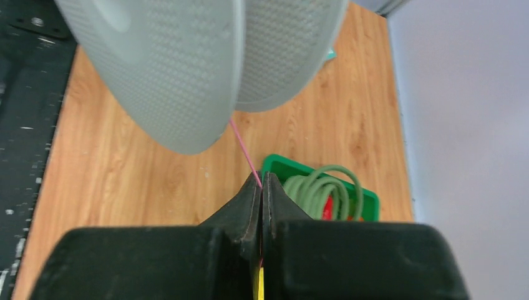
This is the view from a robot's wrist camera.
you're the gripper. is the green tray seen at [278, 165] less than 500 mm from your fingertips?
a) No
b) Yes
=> b)
